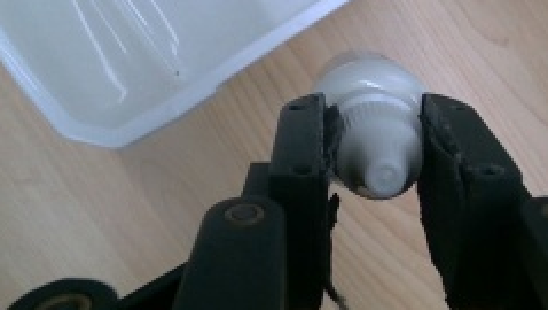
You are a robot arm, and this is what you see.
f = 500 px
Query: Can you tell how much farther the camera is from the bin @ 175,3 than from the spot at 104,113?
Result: It's 96mm deeper.
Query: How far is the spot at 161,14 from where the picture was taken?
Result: Looks like 289mm.
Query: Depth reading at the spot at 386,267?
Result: I'd estimate 316mm.
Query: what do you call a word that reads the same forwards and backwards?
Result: a palindrome
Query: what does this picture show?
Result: a black robotic gripper is holding a small whitish bottle with a ridged cap above a light wood surface, near a white plastic container.
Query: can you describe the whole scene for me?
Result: two black gripper fingers come up from the bottom of the view and hold a small pale bottle with a grayish cap between them. a white plastic tray or bin sits in the upper left, partly cut off by the edge. everything is over a light wood-grain surface.
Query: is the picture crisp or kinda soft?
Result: a bit soft and grainy
